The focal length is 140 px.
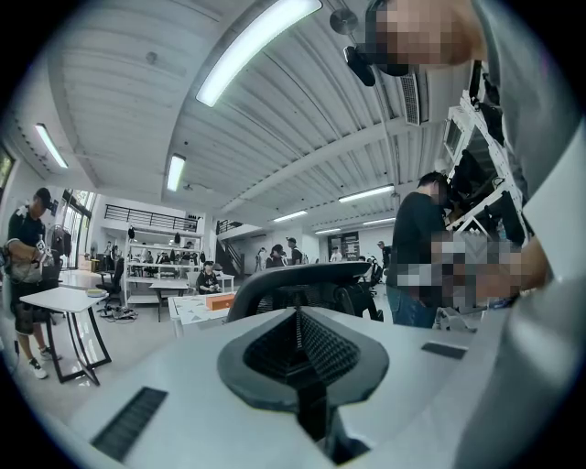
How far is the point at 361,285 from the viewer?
19.2cm

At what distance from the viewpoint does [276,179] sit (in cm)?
259.2

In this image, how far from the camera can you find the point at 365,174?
2.594m

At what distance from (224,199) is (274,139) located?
259.2cm

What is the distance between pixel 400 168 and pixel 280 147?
238.9cm

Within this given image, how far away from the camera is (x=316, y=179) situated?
112.81 inches

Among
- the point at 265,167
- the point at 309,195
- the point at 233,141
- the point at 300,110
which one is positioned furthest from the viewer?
the point at 309,195

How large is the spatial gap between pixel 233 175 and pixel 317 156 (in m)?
1.744

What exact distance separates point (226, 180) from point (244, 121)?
164.6 centimetres

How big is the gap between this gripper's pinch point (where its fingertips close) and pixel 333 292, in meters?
0.086

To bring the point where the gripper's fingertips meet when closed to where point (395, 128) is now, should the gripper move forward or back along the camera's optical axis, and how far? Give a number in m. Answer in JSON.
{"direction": "forward", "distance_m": 1.127}

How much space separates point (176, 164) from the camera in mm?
1508

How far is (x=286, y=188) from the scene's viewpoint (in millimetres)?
3196

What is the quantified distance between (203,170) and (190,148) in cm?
64.7

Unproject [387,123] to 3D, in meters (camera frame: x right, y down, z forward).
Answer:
(1.141, -1.383, 1.212)

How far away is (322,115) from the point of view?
139.1cm

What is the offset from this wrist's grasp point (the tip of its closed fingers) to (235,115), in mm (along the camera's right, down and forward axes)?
(-741, -1555, 1212)

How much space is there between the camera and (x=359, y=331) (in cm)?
7.0

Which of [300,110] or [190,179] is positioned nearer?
[300,110]

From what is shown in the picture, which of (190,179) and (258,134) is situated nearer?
(258,134)

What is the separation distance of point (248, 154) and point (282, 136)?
684 millimetres

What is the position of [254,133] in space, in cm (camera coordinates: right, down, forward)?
(-56.9, -144.7, 163.9)

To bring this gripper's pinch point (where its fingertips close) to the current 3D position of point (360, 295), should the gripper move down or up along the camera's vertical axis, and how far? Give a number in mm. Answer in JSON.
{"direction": "down", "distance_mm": 31}

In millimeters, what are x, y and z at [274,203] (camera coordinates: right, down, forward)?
(-613, -971, 4080)

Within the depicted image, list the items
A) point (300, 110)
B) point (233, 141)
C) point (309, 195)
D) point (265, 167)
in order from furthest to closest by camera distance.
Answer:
point (309, 195), point (265, 167), point (233, 141), point (300, 110)

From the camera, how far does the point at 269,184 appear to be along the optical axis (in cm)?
275.4

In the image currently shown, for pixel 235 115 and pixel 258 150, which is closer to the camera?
pixel 235 115
